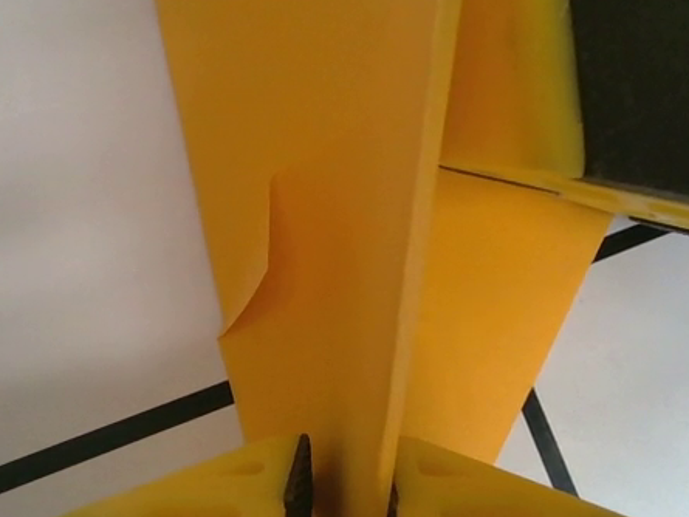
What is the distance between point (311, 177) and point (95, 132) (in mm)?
39

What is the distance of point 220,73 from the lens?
0.111 meters

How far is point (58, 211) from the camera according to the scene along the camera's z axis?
0.103 m

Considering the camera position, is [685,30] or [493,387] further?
[493,387]

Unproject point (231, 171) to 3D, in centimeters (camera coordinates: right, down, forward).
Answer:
(-2.0, -1.6, 10.8)

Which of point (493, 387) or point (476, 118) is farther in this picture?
point (493, 387)

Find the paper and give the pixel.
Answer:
(321,174)

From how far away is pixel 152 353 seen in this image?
10.1cm

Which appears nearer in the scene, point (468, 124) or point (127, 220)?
point (468, 124)

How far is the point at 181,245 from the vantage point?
106 millimetres

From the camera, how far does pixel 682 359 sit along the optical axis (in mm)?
119

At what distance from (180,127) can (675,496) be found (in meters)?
0.113

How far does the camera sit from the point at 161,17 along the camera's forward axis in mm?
112

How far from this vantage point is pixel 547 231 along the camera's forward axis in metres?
0.117

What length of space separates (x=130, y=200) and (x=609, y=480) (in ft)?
0.324

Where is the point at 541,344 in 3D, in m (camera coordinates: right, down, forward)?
(0.036, 0.016, 0.114)

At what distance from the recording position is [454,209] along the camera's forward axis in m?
0.114
